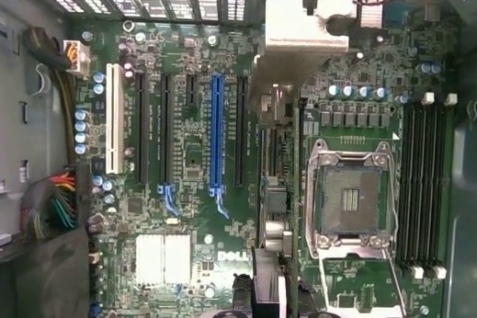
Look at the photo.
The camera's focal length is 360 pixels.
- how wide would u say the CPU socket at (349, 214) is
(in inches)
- 3.1 inches
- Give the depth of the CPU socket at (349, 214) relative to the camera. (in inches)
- 12.3 inches
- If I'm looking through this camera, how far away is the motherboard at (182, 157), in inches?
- 11.9 inches
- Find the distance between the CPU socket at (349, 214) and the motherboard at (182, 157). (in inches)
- 5.9 inches
